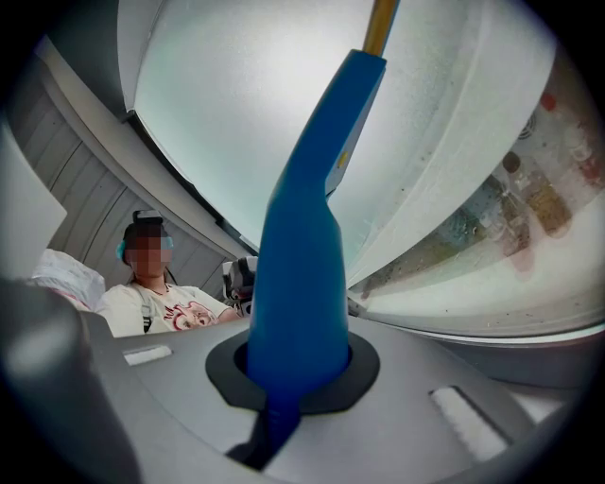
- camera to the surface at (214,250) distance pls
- 222 centimeters.
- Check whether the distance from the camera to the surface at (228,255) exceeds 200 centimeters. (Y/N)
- Y.
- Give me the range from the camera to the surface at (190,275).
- 216 centimeters.
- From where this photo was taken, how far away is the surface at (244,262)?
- 20 centimeters.
